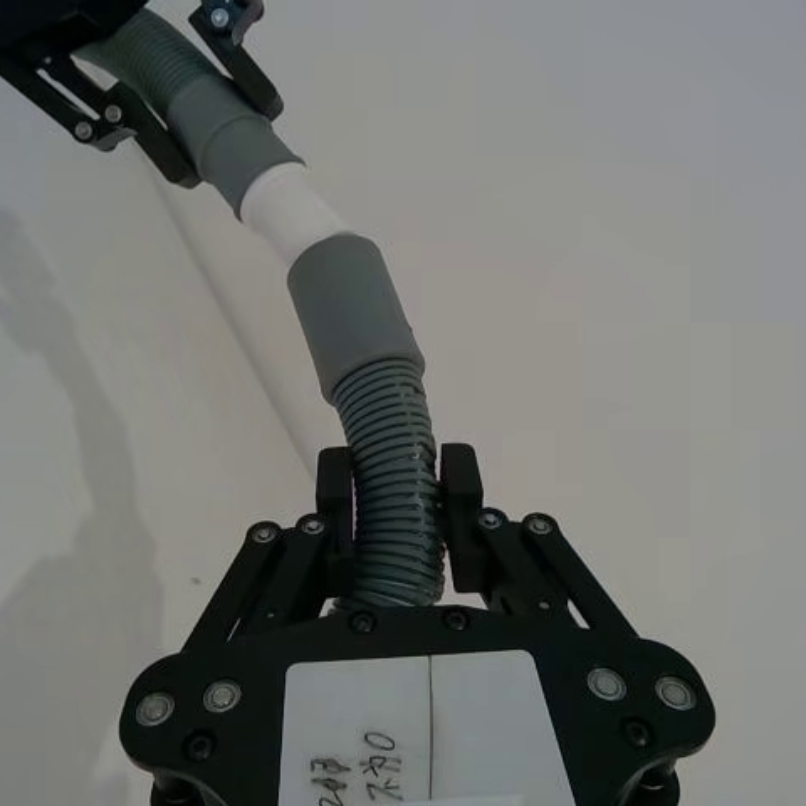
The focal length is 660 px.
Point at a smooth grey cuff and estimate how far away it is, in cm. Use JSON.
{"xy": [351, 314], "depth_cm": 17.7}
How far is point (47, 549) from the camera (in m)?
0.28
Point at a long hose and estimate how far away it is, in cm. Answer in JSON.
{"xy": [380, 402], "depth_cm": 17.1}
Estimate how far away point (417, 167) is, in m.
0.50
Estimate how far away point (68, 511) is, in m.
0.30
